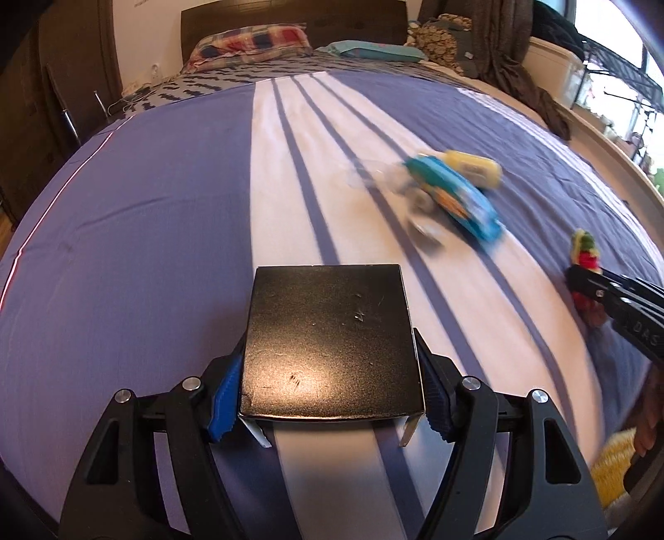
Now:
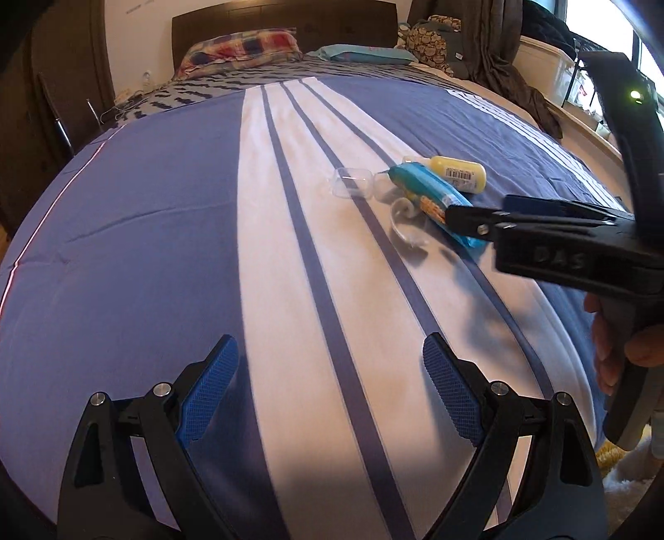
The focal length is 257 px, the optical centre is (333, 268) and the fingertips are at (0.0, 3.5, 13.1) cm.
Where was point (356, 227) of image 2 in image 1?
[372, 217]
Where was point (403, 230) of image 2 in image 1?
[420, 221]
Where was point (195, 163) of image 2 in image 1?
[206, 153]
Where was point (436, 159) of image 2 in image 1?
[451, 153]
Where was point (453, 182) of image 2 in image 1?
[469, 177]
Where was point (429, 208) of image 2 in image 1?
[445, 201]
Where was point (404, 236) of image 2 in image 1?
[421, 228]
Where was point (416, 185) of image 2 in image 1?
[432, 178]
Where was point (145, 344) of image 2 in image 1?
[153, 332]
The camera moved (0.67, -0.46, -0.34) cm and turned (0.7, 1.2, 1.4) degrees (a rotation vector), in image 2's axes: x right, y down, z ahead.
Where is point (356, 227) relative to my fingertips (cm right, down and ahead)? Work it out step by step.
In image 1: (372, 217)
Lens distortion: small
Without the rotation = (372, 217) rotated by (-0.7, -1.2, -1.4) degrees = (365, 220)
Disparity in x = 365 - 356 = 9 px, too small to triangulate
Depth ≈ 18.6 cm
Right of the camera = (x - centre x) * depth / focal length = (356 - 333) * 18.6 / 257 = 1.7 cm
Down from the camera = (y - centre y) * depth / focal length = (227 - 268) * 18.6 / 257 = -3.0 cm
From the fingertips = (right, down, depth) - fingertips = (1.7, -3.0, 18.6) - (0.0, 3.5, 13.1) = (1.7, -6.5, 5.5) cm
Between the fingers? no
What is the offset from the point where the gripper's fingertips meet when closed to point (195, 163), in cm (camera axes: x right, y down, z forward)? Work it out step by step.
In image 1: (206, 153)
Lens distortion: too large to triangulate
Depth ≈ 25.8 cm
Right of the camera ≈ -16.5 cm
Down from the camera ≈ -12.6 cm
From the fingertips = (right, down, depth) - fingertips = (-16.5, -12.6, 25.8) - (0.0, 3.5, 13.1) = (-16.5, -16.1, 12.7) cm
Between the fingers? no
